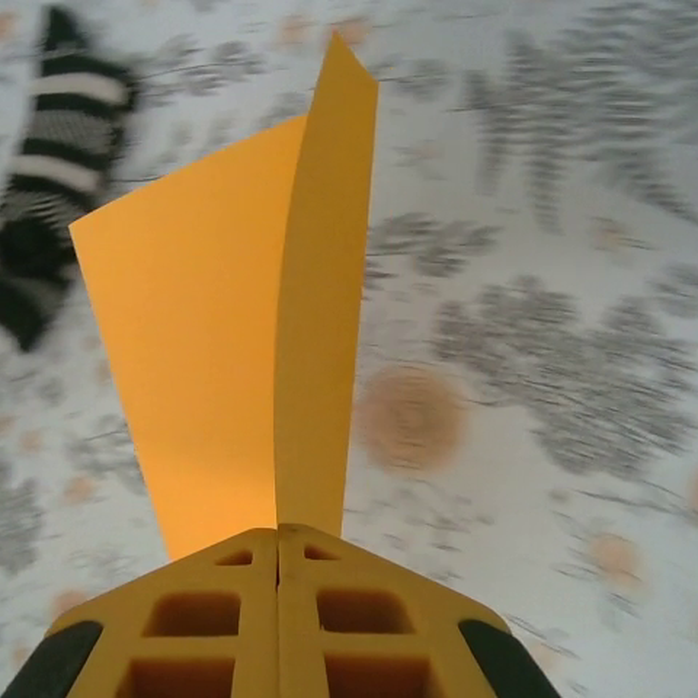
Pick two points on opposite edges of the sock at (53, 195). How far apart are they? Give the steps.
Actual span ≈ 16.0 cm
Endpoints: (15, 338), (91, 56)
Span in pixels = √((91 - 15)² + (338 - 56)²) = 292 px
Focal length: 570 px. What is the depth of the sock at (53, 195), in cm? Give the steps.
Distance = focal length × actual span / span in pixels = 570 × 16.0 / 292 = 31.2 cm
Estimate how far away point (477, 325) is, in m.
0.209
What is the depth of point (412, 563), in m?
0.214
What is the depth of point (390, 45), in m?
0.233
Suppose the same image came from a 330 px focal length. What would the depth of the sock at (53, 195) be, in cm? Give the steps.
Distance = focal length × actual span / span in pixels = 330 × 16.0 / 292 = 18.1 cm
